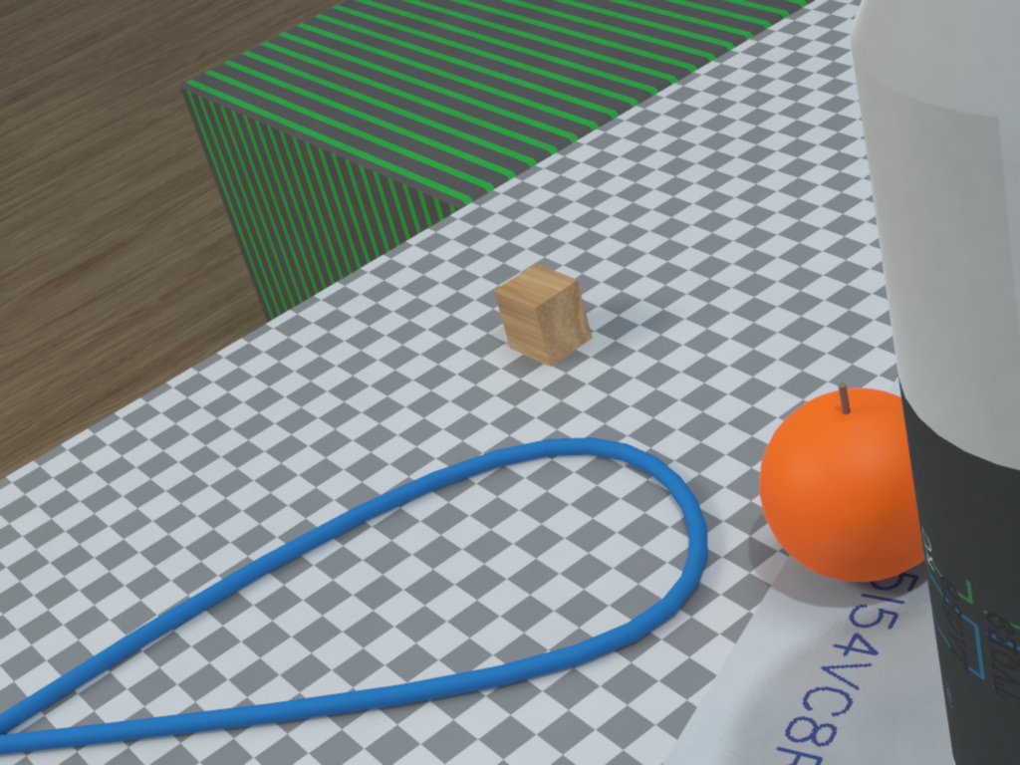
So how far away from us is the block near x=543, y=314 in this picture? No need to be exact.
69 centimeters.

So how far away from us is pixel x=905, y=698 in this picture? No need to be exact.
52 centimeters.

So how far away from us is pixel x=951, y=46 in this picture? No need to be exact.
31 centimeters.

So how far away from us is pixel x=616, y=99 in this picture? No need to be exact.
162 centimeters.

